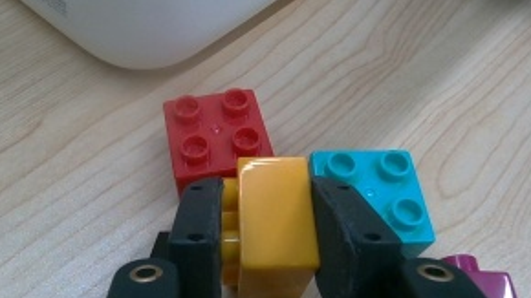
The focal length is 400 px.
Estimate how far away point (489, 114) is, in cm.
15.8
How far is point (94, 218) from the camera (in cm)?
13.3
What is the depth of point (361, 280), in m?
0.072
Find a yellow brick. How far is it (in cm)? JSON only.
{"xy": [279, 249], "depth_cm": 8.4}
